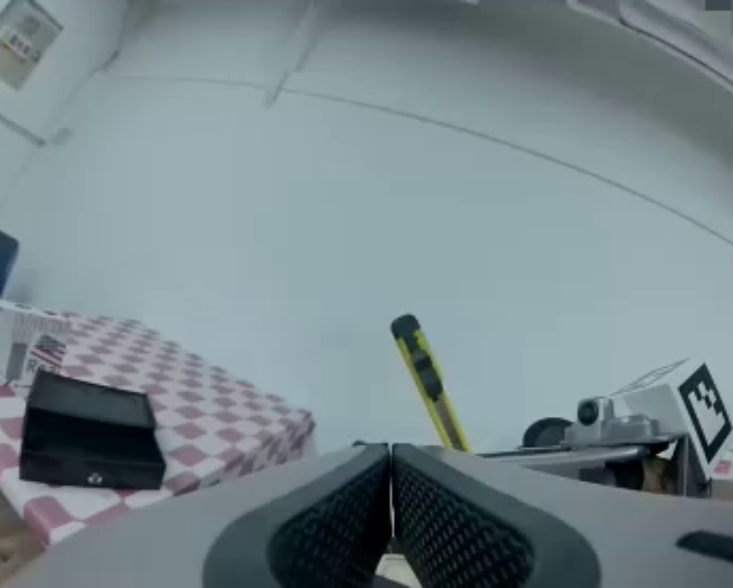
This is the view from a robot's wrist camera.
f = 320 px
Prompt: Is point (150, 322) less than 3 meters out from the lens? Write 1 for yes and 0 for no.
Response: 1

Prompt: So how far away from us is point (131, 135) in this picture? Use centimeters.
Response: ~165.1 centimeters

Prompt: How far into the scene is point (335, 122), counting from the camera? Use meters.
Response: ~1.426 meters

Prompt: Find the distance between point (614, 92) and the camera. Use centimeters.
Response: ~121.9 centimeters

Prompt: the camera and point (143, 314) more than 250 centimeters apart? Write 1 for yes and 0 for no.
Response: 0

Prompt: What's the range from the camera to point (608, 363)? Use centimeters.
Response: ~109.5 centimeters

